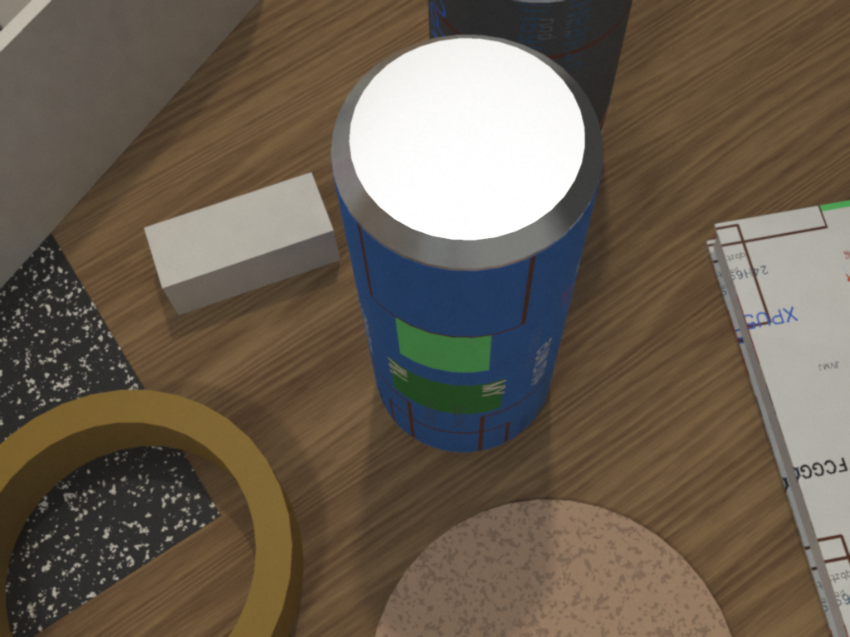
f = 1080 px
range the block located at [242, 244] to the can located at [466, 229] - 14.2 centimeters
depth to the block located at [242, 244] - 32.5 centimeters
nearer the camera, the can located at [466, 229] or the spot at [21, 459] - the can located at [466, 229]
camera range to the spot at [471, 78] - 21.1 centimeters
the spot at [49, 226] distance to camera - 34.9 centimeters
